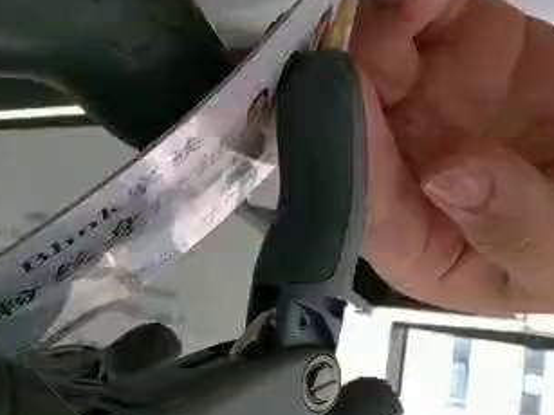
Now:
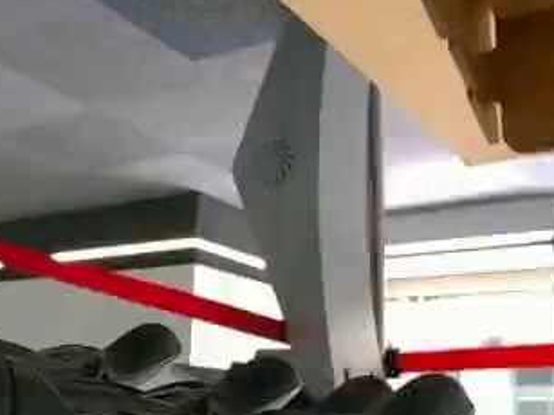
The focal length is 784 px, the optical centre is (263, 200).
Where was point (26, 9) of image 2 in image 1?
out of view
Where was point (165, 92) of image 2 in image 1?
out of view
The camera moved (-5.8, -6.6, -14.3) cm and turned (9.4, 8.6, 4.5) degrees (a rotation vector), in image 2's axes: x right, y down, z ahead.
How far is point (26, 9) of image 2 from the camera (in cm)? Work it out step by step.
In image 1: out of view, so can't triangulate
Depth ≈ 200.7 cm
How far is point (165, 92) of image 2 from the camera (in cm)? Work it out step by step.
In image 1: out of view, so can't triangulate
Depth ≈ 247.1 cm
